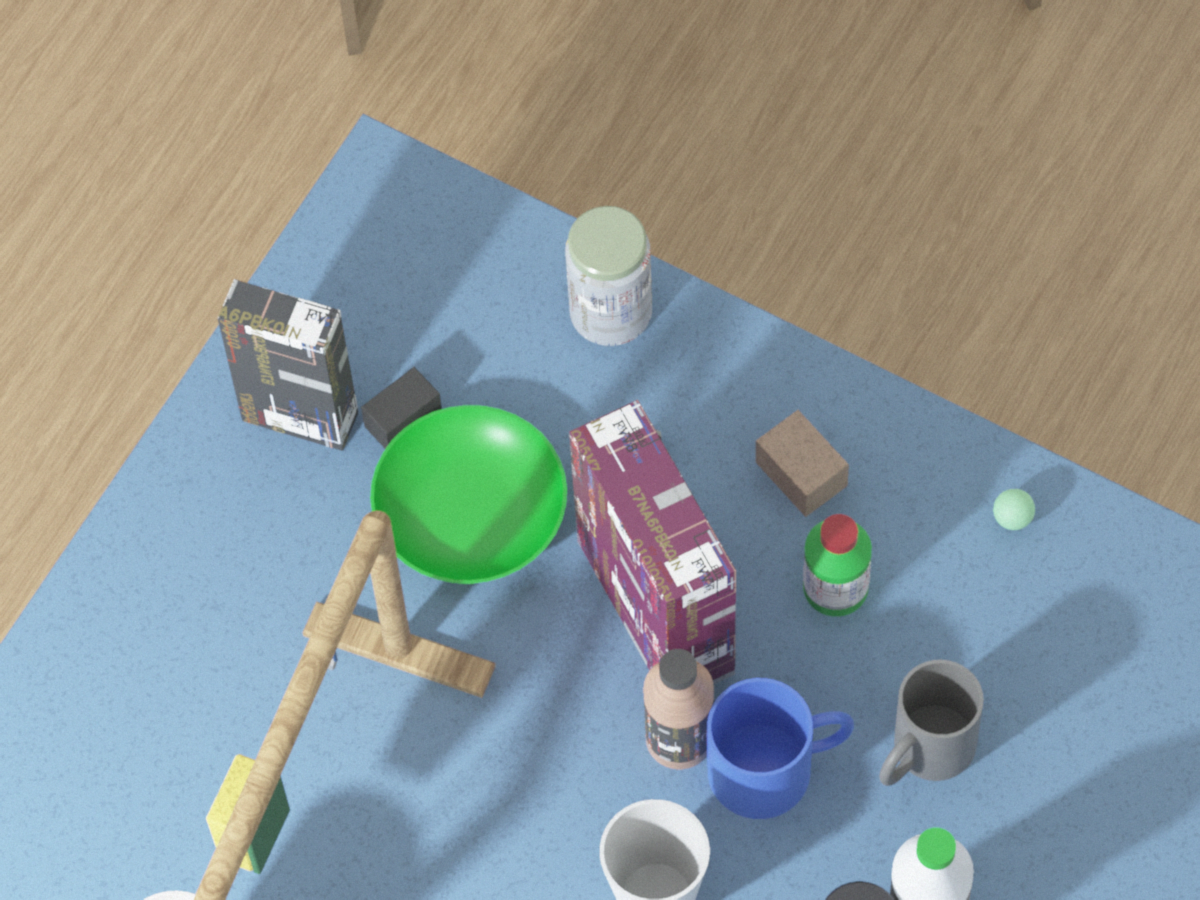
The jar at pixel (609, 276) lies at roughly 340 cm from the camera.
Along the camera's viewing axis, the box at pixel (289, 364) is 336 cm out.
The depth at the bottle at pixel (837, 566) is 333 cm.
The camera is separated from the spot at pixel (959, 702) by 334 cm.
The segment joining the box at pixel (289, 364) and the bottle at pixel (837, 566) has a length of 48 cm.
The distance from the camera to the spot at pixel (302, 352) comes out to 333 cm.
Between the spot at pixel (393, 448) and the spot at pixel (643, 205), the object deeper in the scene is the spot at pixel (643, 205).
